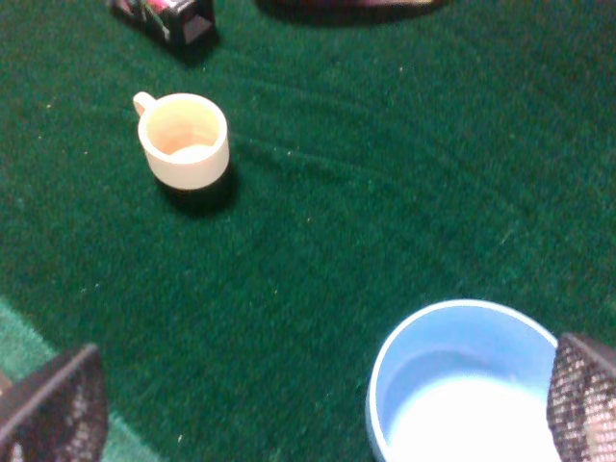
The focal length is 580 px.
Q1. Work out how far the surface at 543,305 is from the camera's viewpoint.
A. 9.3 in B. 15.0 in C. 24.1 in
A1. B. 15.0 in

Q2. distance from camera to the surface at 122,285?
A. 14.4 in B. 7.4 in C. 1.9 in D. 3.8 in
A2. A. 14.4 in

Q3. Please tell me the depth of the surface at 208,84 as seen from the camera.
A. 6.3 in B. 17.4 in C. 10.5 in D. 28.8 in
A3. B. 17.4 in

